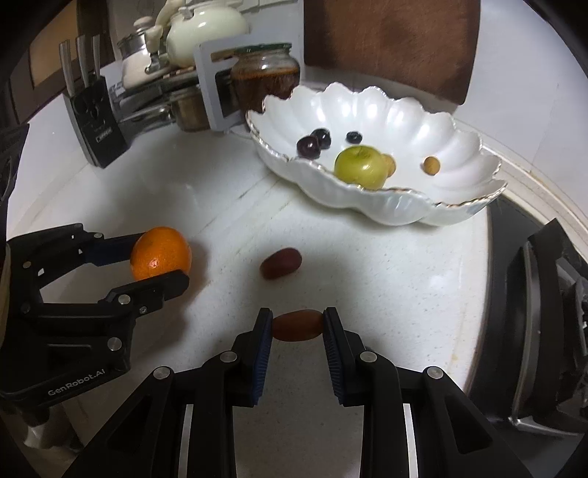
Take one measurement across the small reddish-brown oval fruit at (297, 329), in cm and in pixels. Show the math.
Physical size ≈ 1.6 cm
Opposite edges: (296, 311), (298, 341)
Size in pixels = √((298 - 296)² + (341 - 311)²) = 30 px
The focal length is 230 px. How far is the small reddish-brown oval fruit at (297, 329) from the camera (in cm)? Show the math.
Distance from the camera = focal length · physical size / size in pixels = 230 · 1.6 / 30 = 12.3 cm
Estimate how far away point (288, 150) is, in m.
0.240
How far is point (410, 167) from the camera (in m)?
0.241
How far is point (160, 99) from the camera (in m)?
0.461
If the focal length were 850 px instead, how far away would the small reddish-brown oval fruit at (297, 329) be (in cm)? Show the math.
Distance from the camera = focal length · physical size / size in pixels = 850 · 1.6 / 30 = 45.3 cm
